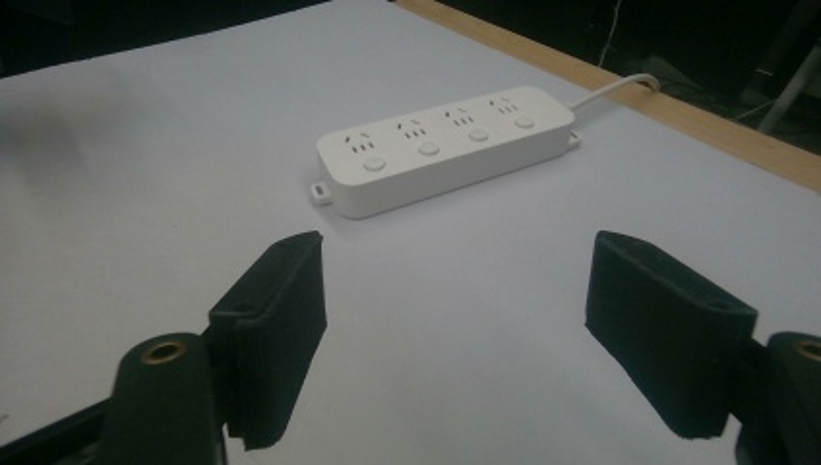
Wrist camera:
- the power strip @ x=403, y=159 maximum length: 0.208 metres
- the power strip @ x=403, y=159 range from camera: 0.294 metres
